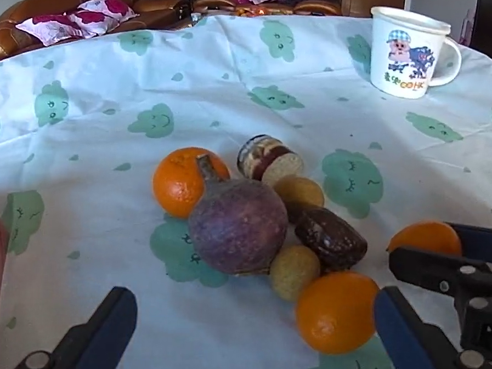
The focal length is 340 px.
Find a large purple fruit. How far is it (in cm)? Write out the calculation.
Pixel: (237, 233)
Opposite edges: (207, 263), (251, 179)
Apparent span = sqrt((251 - 207)**2 + (263 - 179)**2) = 95 px
Real span ~ 4.5 cm
Distance = focal length * real span / apparent span = 340 * 4.5 / 95 = 16.1 cm
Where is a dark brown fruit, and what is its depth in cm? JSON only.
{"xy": [332, 237], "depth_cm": 15.8}
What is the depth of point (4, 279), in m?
0.160
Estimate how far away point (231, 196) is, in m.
0.154
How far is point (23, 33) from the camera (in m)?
1.758
